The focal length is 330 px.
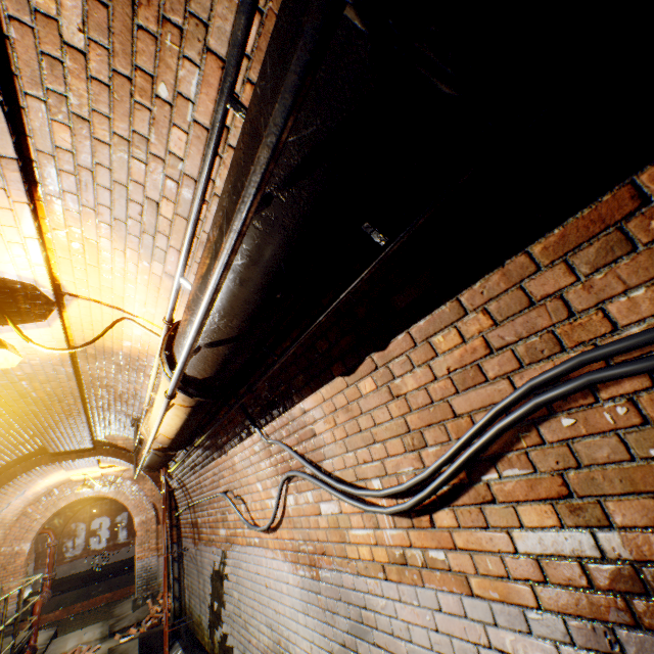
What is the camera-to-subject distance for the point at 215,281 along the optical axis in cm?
104

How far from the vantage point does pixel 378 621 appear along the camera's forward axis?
2004 millimetres

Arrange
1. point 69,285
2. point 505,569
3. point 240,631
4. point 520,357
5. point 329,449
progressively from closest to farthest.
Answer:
point 520,357 < point 505,569 < point 329,449 < point 69,285 < point 240,631

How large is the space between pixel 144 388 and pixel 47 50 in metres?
4.01

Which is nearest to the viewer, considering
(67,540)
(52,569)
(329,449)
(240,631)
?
(329,449)

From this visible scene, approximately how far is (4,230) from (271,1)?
2.12 metres

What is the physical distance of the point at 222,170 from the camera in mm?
1727

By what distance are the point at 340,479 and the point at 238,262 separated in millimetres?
1791

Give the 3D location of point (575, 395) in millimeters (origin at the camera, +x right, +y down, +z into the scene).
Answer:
(850, 236, 1117)

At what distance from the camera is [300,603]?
2.84m

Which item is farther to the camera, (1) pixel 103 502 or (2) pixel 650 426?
(1) pixel 103 502

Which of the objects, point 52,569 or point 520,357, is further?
point 52,569

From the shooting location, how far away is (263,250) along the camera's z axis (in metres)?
1.06

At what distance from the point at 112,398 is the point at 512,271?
582 cm

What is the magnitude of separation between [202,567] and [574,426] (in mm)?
7121

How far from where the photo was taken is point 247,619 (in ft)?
13.0

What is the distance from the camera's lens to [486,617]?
1420 millimetres

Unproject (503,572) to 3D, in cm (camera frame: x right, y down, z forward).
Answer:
(73, 102, 136)

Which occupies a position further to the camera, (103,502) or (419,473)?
(103,502)

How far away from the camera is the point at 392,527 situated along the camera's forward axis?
1.89 m

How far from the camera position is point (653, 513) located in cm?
97

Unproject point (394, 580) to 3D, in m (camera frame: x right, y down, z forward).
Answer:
(0.39, 1.47, 1.89)

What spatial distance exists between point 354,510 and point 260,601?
2.51 metres
